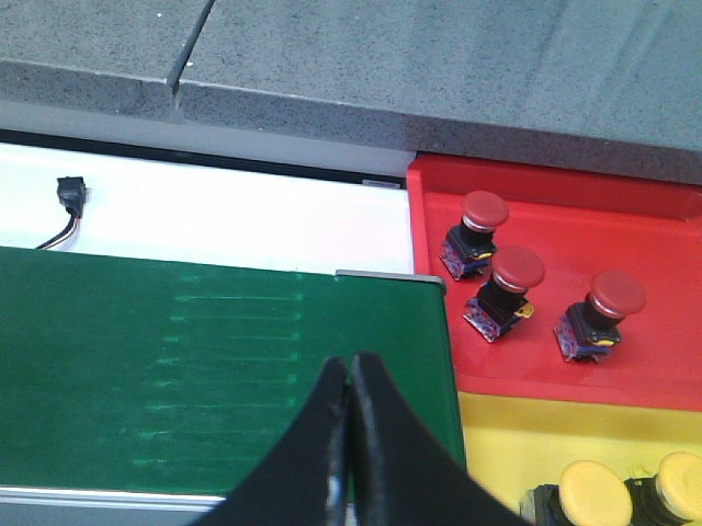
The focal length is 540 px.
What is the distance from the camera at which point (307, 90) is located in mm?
470

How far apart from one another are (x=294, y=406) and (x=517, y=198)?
340mm

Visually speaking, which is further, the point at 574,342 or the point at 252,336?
the point at 574,342

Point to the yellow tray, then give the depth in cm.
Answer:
(516, 438), 38.0 cm

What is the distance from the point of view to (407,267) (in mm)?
476

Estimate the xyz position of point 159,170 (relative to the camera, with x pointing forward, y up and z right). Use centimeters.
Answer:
(51.8, 7.6, -18.0)

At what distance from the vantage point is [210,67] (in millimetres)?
473

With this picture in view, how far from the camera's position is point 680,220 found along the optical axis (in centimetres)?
55.6

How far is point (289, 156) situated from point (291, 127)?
0.048 meters

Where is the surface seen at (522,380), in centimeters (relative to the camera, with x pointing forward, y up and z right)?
(37.8, -9.1, 12.2)

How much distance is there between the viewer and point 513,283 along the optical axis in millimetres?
380

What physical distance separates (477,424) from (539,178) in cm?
25.5

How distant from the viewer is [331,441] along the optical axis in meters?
0.080

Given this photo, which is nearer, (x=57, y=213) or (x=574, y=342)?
(x=574, y=342)

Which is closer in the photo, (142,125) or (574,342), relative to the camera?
(574,342)

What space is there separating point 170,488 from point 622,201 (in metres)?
0.479

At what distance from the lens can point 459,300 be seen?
45.6 centimetres

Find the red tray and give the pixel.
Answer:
[658,236]

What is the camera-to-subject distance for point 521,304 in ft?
1.339
